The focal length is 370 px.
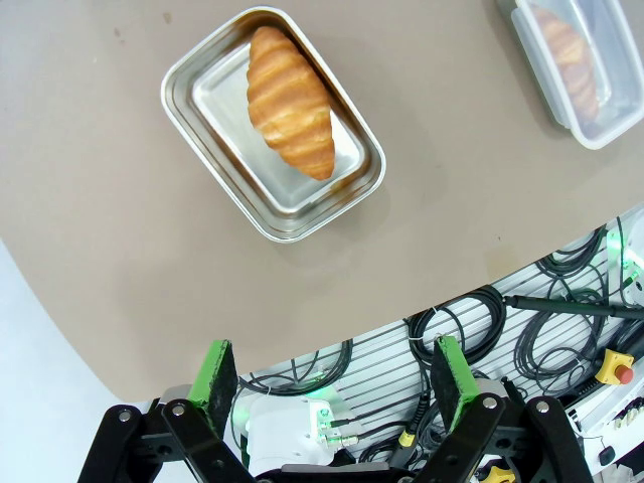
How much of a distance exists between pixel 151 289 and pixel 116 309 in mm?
70

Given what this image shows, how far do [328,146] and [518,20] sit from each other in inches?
8.64

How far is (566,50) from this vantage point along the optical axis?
0.823ft

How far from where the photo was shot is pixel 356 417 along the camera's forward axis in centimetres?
68.1

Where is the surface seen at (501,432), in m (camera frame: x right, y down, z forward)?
(0.051, 0.053, 0.085)

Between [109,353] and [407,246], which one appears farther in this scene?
[109,353]

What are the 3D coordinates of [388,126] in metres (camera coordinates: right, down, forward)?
(0.064, -0.115, 0.331)

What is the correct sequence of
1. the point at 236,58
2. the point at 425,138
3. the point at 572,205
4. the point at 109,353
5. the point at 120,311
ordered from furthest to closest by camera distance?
the point at 109,353 > the point at 120,311 > the point at 572,205 > the point at 425,138 > the point at 236,58

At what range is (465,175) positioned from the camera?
0.351 meters

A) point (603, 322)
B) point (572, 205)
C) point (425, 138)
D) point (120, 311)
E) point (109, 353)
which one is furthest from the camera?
point (603, 322)

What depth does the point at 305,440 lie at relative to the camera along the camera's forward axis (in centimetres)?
57.0

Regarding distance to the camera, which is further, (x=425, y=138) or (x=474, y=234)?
(x=474, y=234)

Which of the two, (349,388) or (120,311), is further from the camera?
(349,388)

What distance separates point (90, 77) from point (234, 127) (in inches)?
6.90

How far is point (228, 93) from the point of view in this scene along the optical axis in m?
0.315

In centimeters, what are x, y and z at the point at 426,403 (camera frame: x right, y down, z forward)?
(20.5, 30.8, 65.3)

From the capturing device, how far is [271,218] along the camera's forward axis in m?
0.360

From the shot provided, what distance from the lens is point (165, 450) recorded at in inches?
3.49

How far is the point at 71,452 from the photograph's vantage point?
1.712 ft

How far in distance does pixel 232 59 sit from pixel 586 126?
0.357 meters

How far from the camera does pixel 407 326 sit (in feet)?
1.916

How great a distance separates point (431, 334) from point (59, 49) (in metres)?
0.671

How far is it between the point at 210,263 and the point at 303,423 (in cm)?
36.8
